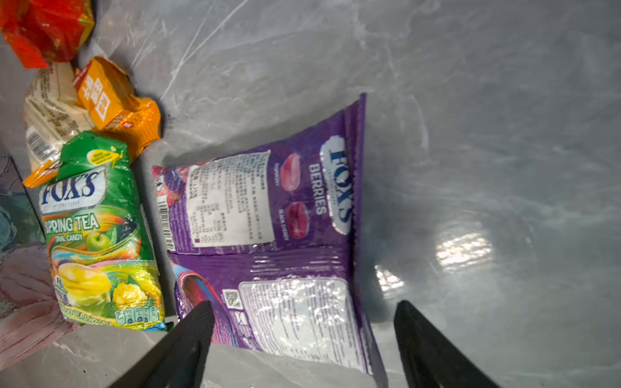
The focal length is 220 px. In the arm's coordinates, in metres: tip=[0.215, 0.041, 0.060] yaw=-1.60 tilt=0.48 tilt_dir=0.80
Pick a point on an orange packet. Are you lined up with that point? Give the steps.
Orange packet: pixel (126, 116)
Where the gripper would land: (311, 292)
Error right in the picture ≈ -0.154 m
Error up in the picture ≈ 0.091 m
Picture right, in the arm's axes = (cos(yaw), sin(yaw)) = (cos(-1.60), sin(-1.60)) = (-0.029, -1.000)
Picture up, in the arm's axes = (-sin(yaw), cos(yaw)) = (1.000, -0.029)
Move = error right * picture right + error up * picture up = -0.154 * (-0.029, -1.000) + 0.091 * (1.000, -0.029) = (0.095, 0.151) m
Goal = tip + move = (0.215, 0.041) + (0.095, 0.151) = (0.310, 0.192) m
Length of the move = sqrt(0.095^2 + 0.151^2) = 0.178 m
Lined up (within 0.02 m)? 0.178 >= 0.02, so no
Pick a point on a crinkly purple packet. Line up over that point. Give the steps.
Crinkly purple packet: pixel (259, 210)
Where the gripper would land: (311, 292)
Error right in the picture ≈ -0.027 m
Error up in the picture ≈ 0.037 m
Picture right, in the arm's axes = (cos(yaw), sin(yaw)) = (cos(-1.60), sin(-1.60)) = (-0.029, -1.000)
Picture up, in the arm's axes = (-sin(yaw), cos(yaw)) = (1.000, -0.029)
Move = error right * picture right + error up * picture up = -0.027 * (-0.029, -1.000) + 0.037 * (1.000, -0.029) = (0.038, 0.026) m
Goal = tip + move = (0.215, 0.041) + (0.038, 0.026) = (0.253, 0.067) m
Length of the move = sqrt(0.038^2 + 0.026^2) = 0.046 m
Lined up already (within 0.02 m)? 0.046 >= 0.02, so no
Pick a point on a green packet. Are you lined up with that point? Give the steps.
Green packet: pixel (100, 249)
Where the gripper would land: (311, 292)
Error right in the picture ≈ -0.179 m
Error up in the picture ≈ -0.007 m (measured parallel to the ground, though from here the point appears above the landing spot)
Picture right, in the arm's axes = (cos(yaw), sin(yaw)) = (cos(-1.60), sin(-1.60)) = (-0.029, -1.000)
Picture up, in the arm's axes = (-sin(yaw), cos(yaw)) = (1.000, -0.029)
Move = error right * picture right + error up * picture up = -0.179 * (-0.029, -1.000) + (-0.007) * (1.000, -0.029) = (-0.002, 0.179) m
Goal = tip + move = (0.215, 0.041) + (-0.002, 0.179) = (0.213, 0.220) m
Length of the move = sqrt((-0.002)^2 + 0.179^2) = 0.179 m
Lined up (within 0.02 m)? 0.179 >= 0.02, so no
